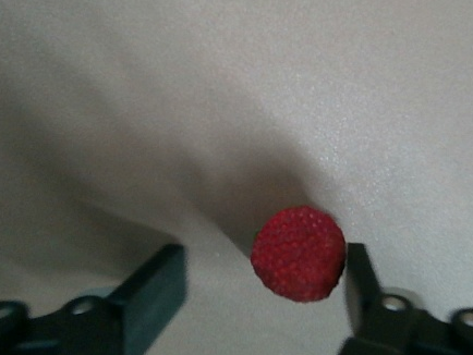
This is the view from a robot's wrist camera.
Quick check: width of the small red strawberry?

1.2 in

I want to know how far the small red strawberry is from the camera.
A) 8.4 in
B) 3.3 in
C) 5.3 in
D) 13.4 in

C)

